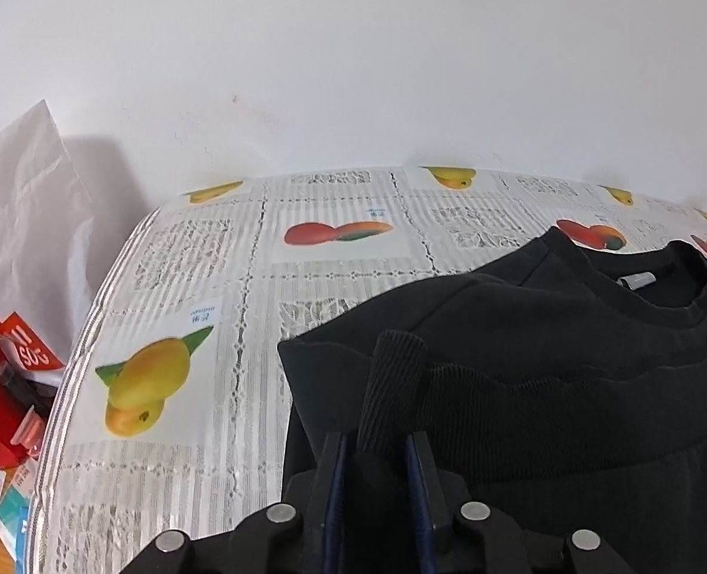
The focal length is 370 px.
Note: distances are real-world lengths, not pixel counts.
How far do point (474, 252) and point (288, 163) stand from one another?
217mm

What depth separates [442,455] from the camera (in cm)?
12.0

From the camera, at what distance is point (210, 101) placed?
31.4 centimetres

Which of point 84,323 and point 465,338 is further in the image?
point 84,323

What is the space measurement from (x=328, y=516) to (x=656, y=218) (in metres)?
0.497

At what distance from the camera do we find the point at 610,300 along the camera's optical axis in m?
0.200

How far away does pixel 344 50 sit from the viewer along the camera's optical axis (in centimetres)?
30.1

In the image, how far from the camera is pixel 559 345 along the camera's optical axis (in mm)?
172

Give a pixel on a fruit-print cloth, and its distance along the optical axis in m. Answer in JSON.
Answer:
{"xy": [190, 304], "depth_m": 0.221}

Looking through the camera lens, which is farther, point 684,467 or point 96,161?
point 96,161

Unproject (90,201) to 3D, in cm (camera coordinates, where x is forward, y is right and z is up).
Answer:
(30.0, -26.9, 10.0)

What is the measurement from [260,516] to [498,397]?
108 millimetres

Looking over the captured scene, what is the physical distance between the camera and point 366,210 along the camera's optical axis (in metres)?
0.303

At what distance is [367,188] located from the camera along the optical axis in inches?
13.23

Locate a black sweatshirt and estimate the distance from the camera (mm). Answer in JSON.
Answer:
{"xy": [590, 364], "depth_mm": 163}

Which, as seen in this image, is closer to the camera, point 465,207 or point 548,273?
point 548,273

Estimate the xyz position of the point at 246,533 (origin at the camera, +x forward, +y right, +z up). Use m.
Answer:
(0.063, -0.024, -0.051)

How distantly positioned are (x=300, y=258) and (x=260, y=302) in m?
0.048

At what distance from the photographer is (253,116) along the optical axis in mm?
332
